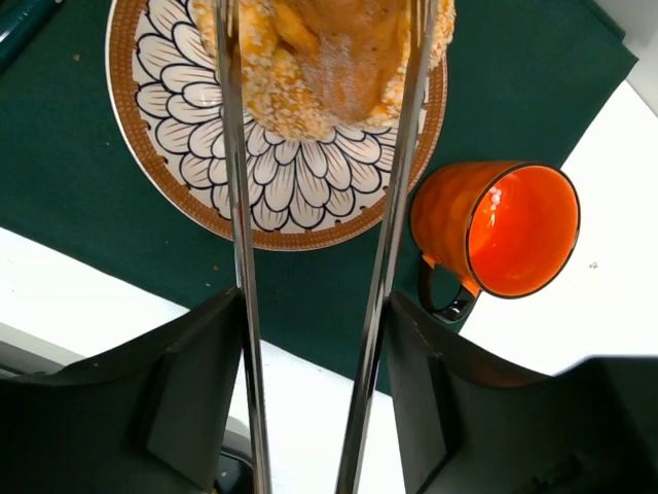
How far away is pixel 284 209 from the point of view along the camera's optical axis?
0.275m

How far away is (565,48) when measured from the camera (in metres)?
0.311

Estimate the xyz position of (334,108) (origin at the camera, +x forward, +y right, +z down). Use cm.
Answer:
(18.8, 0.3, -6.6)

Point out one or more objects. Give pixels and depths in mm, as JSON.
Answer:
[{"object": "plate", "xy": [298, 202], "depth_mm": 279}, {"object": "bread", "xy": [329, 62], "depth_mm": 167}]

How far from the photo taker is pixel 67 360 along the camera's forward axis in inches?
11.01

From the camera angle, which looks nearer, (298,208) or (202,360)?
(202,360)

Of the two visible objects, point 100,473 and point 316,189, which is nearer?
point 100,473

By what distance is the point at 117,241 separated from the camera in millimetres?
266

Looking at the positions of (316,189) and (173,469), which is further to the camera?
(316,189)

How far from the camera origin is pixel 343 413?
355 mm

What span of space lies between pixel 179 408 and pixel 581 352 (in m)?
0.452

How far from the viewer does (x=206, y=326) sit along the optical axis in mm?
104

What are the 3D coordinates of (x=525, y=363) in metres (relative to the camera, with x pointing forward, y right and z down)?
(0.402, 0.197, 0.113)

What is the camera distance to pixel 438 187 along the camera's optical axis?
0.290 metres

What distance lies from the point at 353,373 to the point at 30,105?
11.44 inches

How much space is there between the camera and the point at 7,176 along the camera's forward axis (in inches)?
9.48

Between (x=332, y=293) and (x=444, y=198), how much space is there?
11.1 cm

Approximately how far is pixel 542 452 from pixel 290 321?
0.276 m
